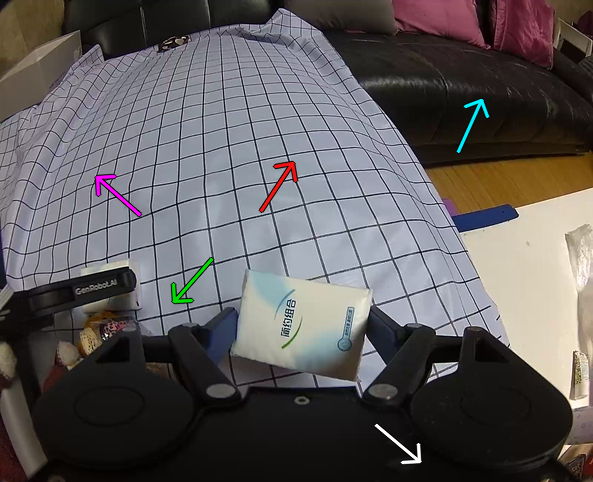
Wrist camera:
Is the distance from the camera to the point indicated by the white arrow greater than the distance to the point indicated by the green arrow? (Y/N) N
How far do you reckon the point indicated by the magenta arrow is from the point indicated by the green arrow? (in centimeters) 22.7 cm
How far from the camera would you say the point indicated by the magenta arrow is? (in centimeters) 30.0 cm
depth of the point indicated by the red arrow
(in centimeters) 31.0 cm
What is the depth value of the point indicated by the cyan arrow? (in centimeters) 54.1 cm
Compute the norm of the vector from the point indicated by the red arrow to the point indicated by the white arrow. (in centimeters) 30.7 cm
